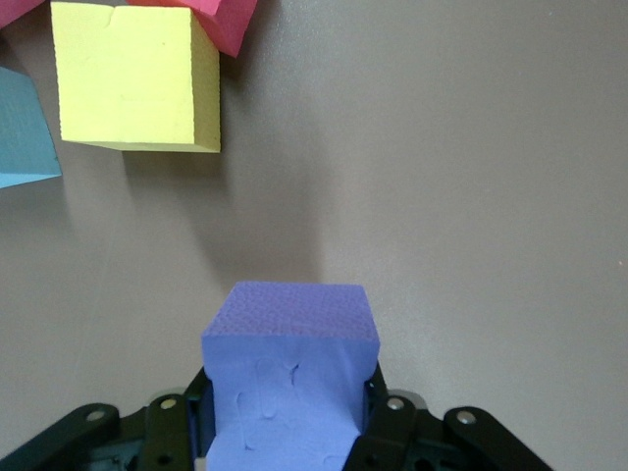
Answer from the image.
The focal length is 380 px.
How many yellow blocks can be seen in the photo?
There is one yellow block.
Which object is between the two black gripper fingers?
the purple-blue block
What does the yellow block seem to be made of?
It seems to be made of foam.
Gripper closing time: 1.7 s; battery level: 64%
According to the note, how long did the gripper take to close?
The gripper took 1.7 s to close.
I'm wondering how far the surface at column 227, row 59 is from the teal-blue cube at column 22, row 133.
123 mm.
